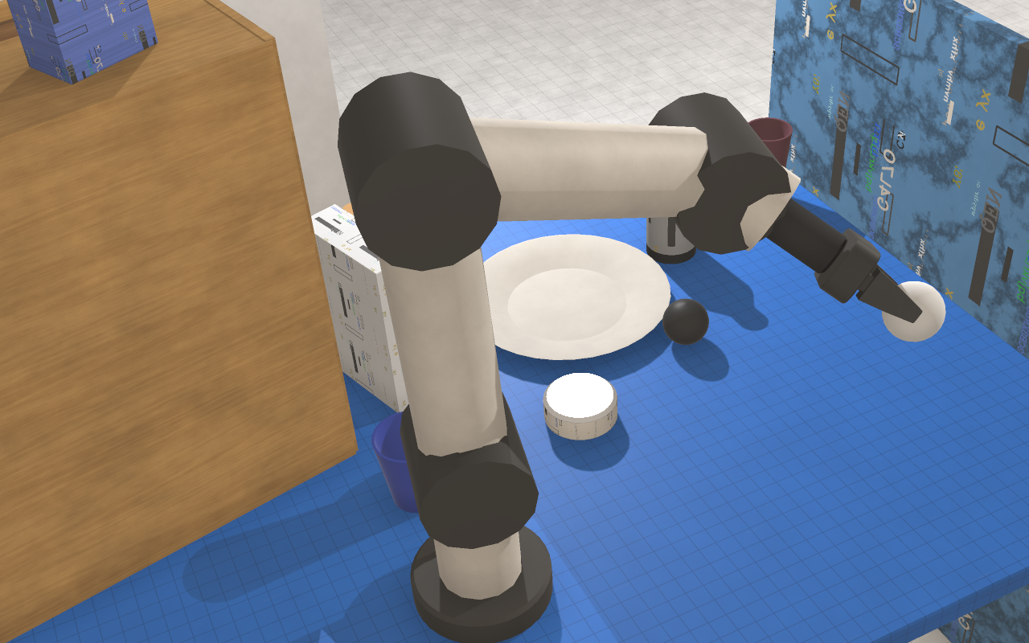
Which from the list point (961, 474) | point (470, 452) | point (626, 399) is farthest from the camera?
point (626, 399)

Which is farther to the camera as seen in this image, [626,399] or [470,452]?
[626,399]

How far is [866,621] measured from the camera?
3.931 ft

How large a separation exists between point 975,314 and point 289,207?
0.945m

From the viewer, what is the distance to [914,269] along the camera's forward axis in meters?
1.740

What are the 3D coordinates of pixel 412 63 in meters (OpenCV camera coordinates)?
(-0.299, -0.757, 3.666)

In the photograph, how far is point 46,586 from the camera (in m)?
1.246

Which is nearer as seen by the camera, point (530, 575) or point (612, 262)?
point (530, 575)

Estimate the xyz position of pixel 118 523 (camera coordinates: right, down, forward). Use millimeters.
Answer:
(-401, 205, 1264)

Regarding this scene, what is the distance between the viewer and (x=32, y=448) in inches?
45.67

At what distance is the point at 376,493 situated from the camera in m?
1.376

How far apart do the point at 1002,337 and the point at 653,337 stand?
1.516 feet

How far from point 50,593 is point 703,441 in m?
0.709

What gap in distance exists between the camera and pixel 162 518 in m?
1.297

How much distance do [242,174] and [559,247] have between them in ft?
2.052

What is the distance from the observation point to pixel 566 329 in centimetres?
157.4

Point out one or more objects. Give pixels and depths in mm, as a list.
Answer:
- can (580, 406): 1414 mm
- plate (573, 296): 1627 mm

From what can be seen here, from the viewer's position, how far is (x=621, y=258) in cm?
166.8
